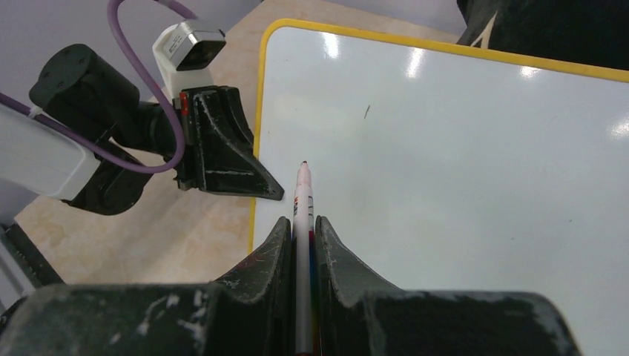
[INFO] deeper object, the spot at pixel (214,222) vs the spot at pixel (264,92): the spot at pixel (214,222)
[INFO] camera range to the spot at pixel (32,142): 264mm
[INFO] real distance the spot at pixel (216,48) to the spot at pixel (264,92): 62mm
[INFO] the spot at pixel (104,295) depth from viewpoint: 33mm
